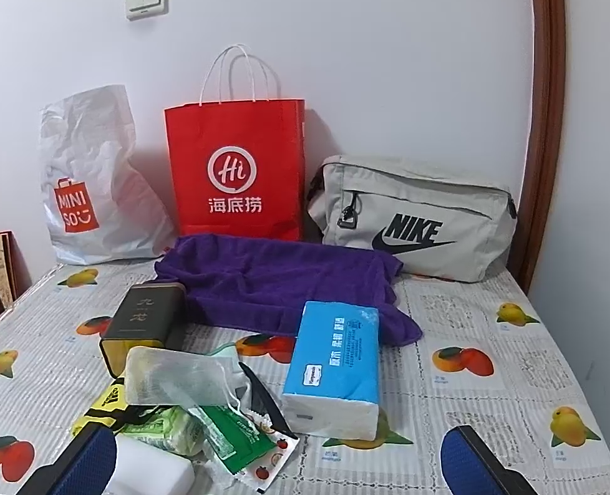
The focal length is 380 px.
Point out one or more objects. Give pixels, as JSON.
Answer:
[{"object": "clear pouch", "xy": [178, 371]}]

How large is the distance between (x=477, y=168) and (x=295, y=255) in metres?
0.44

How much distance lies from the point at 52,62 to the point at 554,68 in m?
1.06

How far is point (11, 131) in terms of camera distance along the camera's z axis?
2.373 ft

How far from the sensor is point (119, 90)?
0.57m

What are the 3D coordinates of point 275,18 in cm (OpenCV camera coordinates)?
(-4.7, -45.2, 65.3)

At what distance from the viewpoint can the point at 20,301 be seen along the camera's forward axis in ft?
1.79

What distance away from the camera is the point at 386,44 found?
0.67 meters

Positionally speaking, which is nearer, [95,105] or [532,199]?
[95,105]

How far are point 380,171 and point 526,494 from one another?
2.000ft

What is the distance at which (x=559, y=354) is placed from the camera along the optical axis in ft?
1.48

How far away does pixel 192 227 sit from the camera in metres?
0.70

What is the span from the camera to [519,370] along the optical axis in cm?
42.4

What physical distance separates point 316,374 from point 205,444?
0.13m

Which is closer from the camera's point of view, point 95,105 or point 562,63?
point 95,105

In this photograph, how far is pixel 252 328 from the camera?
489 millimetres

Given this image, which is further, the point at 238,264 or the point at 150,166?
the point at 150,166

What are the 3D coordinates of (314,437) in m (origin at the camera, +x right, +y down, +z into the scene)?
(0.011, 0.180, 0.333)
